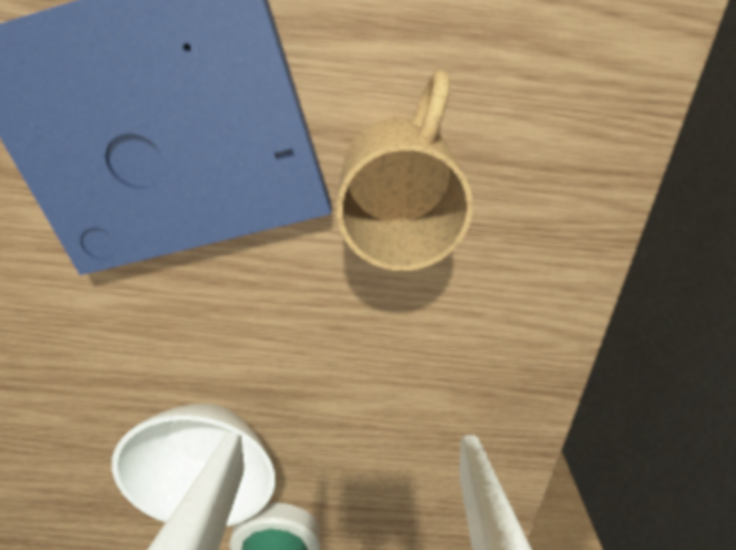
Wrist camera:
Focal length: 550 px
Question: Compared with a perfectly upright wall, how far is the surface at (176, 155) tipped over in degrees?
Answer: roughly 90 deg

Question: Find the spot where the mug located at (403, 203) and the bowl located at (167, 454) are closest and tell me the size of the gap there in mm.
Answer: roughly 192 millimetres

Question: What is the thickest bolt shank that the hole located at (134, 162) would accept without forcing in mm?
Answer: roughly 38 millimetres

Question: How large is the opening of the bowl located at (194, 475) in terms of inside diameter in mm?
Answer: roughly 125 millimetres

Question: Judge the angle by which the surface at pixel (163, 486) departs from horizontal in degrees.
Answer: roughly 57 deg

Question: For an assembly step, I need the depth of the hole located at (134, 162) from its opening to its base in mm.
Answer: roughly 6 millimetres

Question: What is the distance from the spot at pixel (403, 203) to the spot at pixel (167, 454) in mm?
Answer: roughly 319 millimetres

